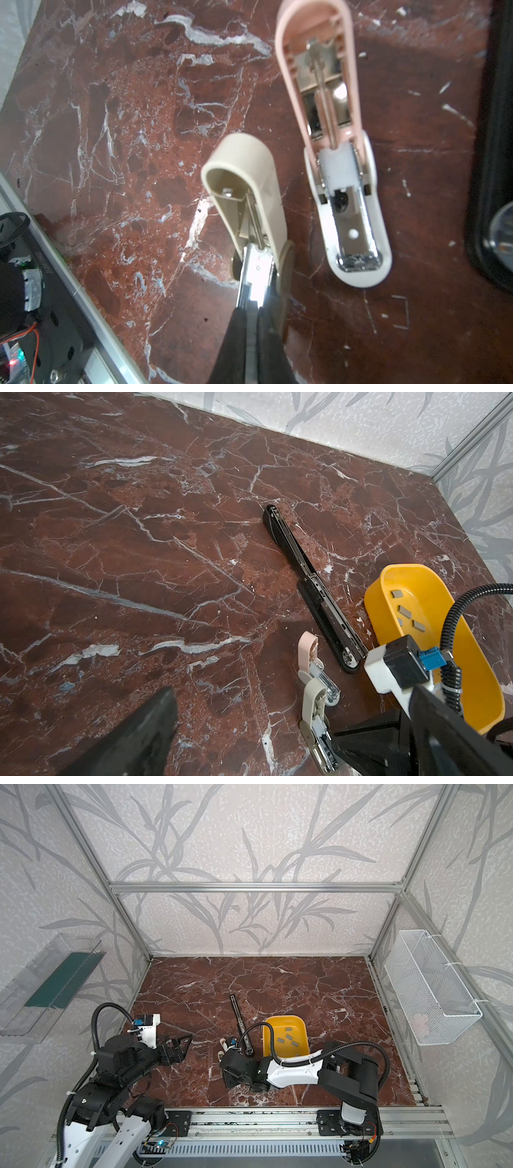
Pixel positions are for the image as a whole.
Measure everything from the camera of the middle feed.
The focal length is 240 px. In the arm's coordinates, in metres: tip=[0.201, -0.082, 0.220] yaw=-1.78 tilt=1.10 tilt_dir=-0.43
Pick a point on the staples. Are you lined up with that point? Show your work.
Staples: at (405, 612)
Where the gripper would land if lowered straight down: (212, 724)
Offset right in the image ~ 0.325 m
Offset up in the image ~ 0.168 m
Image right, in the arm's axes = (cos(yaw), sin(yaw)) = (cos(-1.78), sin(-1.78)) = (-0.208, -0.978)
Image up, in the arm's axes = (-sin(yaw), cos(yaw)) = (0.978, -0.208)
Move = offset right * image right + offset up * image up = 0.325 * (-0.208, -0.978) + 0.168 * (0.978, -0.208) = (0.097, -0.353) m
New position = tip + move = (0.201, -0.082) + (0.097, -0.353) = (0.298, -0.435) m
Length of the move = sqrt(0.097**2 + (-0.353)**2) = 0.366 m
Lined up (within 0.02 m)? 0.366 >= 0.02, so no
